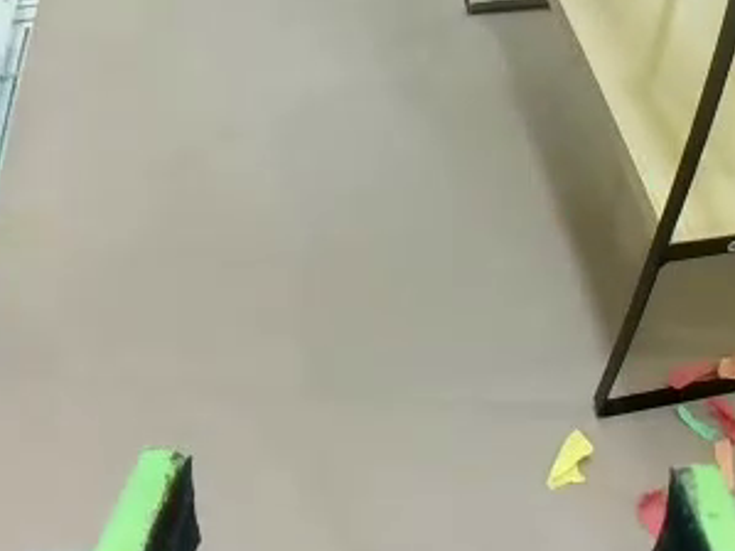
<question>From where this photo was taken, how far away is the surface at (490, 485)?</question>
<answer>48.3 cm</answer>
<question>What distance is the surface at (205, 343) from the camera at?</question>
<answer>57.4 cm</answer>
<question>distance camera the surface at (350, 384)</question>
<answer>53.7 cm</answer>
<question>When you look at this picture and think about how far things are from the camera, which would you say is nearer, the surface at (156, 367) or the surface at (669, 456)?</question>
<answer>the surface at (669, 456)</answer>
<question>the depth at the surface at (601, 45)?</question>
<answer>44.2 cm</answer>
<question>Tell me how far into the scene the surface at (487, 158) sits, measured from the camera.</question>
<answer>63.0 cm</answer>
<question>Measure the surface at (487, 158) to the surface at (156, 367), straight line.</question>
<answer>27.1 cm</answer>
